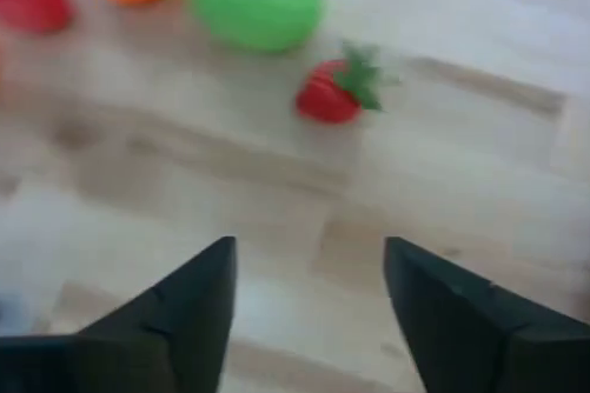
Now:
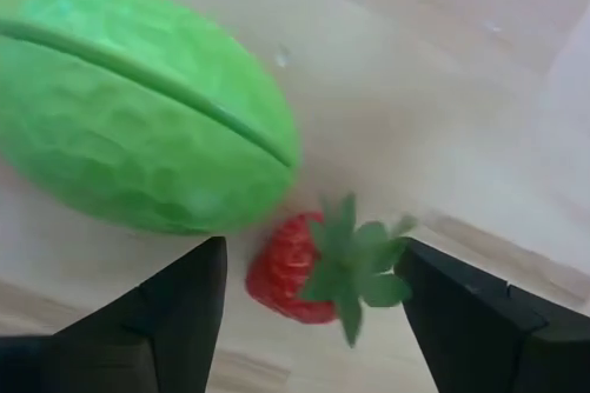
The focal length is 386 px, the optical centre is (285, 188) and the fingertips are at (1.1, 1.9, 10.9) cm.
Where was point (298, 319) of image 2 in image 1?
[331, 122]
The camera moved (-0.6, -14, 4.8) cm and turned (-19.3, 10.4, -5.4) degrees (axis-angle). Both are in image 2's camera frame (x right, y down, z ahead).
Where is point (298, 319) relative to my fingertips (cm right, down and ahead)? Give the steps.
In image 1: (331, 122)
Lens distortion: small
Corrected for the turn = (331, 122) rotated by (19.3, -10.4, 5.4) degrees = (275, -23)
Disparity in y = -23 − 319 = -342 px
Pixels from centre = -23 − 188 = -211 px
Depth = (focal length × move down − pixels from centre × move ahead) / disparity = (386 × (-14) − (-211) × 4.8) / (-342) = (-5404 − (-1012.8)) / (-342) = -4391.2 / (-342) = 12.8 cm
Right of the camera = (x − centre x) × depth / focal length = (298 − 285) × 12.8 / 386 = 0.4 cm
Down from the camera = (y − centre y) × depth / focal length = (319 − 188) × 12.8 / 386 = 4.3 cm
From the fingertips = (right, down, depth) − fingertips = (0.4, 4.3, 12.8) − (1.1, 1.9, 10.9) = (-0.7, 2.4, 1.9) cm
Between the fingers? no
